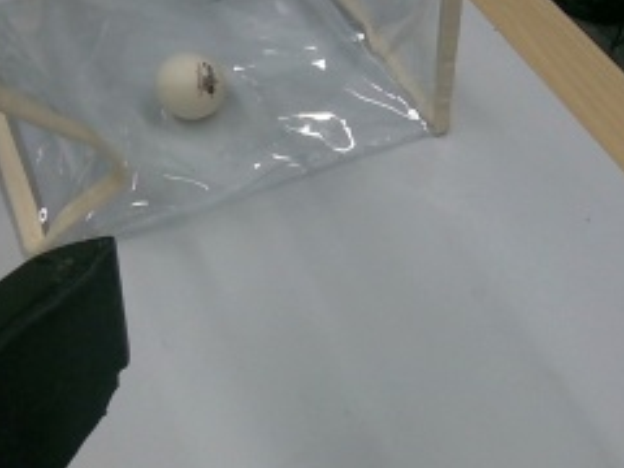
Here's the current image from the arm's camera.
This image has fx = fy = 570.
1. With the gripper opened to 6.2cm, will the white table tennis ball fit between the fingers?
yes
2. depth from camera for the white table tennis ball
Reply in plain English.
The white table tennis ball is at a depth of 33cm.
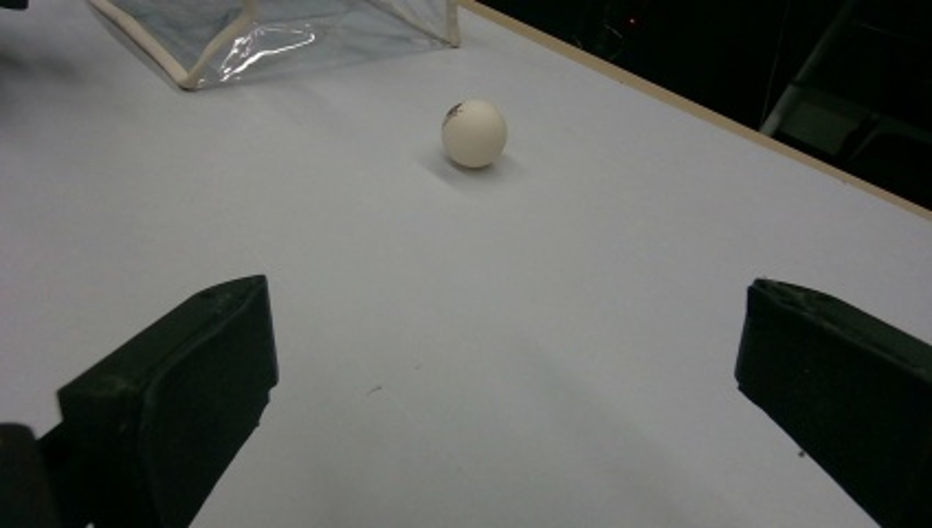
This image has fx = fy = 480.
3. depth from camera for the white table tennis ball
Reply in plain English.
The white table tennis ball is at a depth of 27cm.
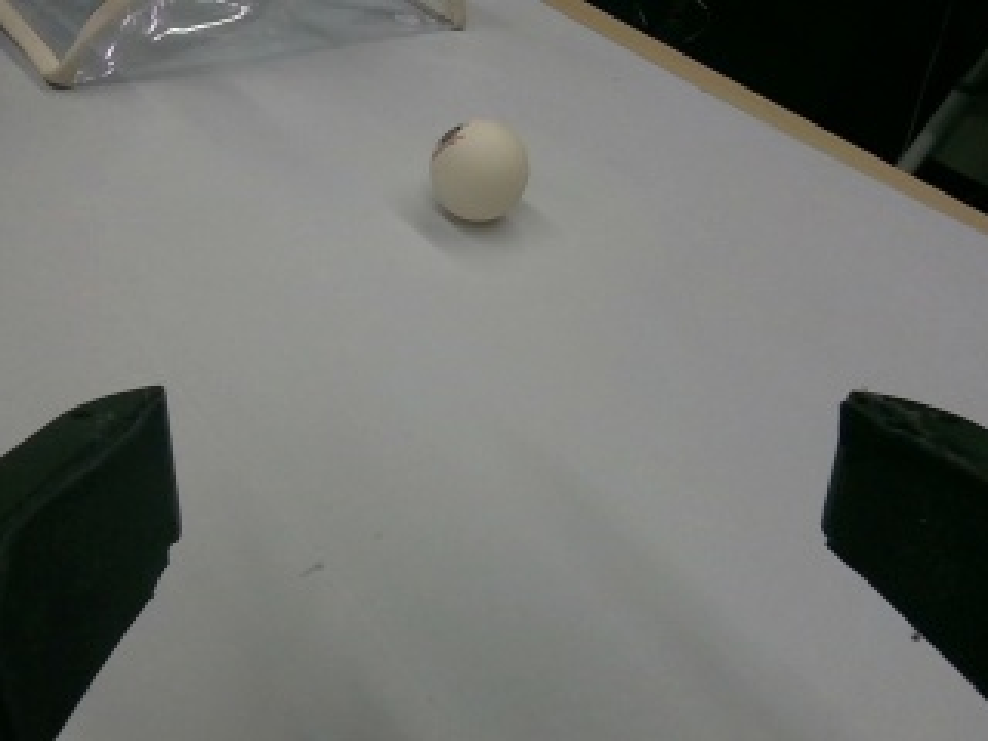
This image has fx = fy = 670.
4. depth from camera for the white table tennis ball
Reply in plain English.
The white table tennis ball is at a depth of 25cm.
